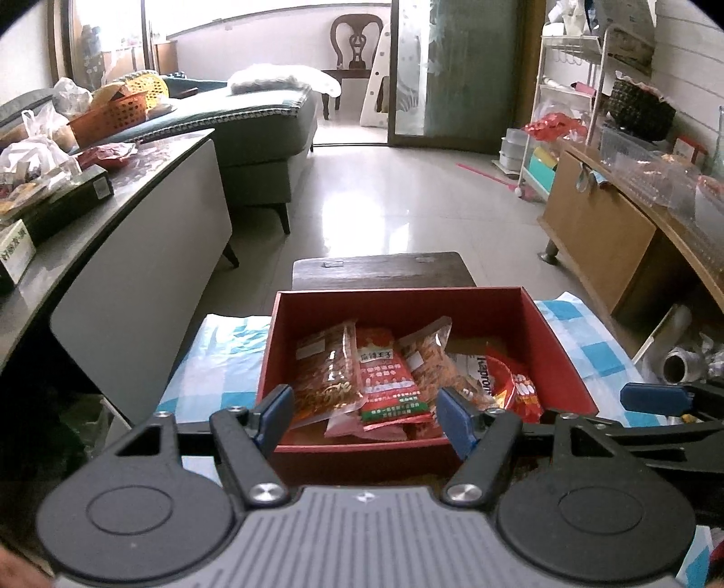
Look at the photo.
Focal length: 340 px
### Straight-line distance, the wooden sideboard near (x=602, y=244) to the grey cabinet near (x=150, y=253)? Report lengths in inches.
34.8 in

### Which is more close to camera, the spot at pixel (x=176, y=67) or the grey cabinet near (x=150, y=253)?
The grey cabinet near (x=150, y=253)

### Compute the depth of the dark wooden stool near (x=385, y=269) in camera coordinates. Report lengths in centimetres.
50.4 cm

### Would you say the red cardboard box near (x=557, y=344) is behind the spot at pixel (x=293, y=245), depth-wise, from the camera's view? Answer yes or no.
No

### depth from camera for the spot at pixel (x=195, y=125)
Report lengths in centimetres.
68.8 cm

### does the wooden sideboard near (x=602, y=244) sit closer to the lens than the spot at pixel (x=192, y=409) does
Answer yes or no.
No

